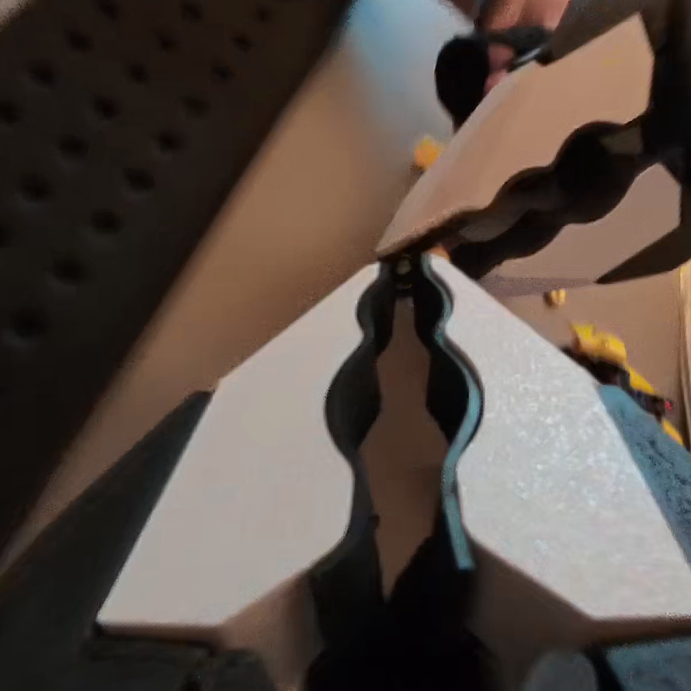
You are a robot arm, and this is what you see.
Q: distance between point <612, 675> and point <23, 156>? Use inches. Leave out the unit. 9
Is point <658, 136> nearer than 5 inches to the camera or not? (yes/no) no
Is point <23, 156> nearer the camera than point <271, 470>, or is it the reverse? point <271, 470>
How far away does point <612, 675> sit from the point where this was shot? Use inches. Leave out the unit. 2
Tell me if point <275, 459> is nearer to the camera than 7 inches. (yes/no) yes
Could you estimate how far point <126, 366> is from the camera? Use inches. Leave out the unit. 9
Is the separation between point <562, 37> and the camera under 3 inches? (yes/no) no
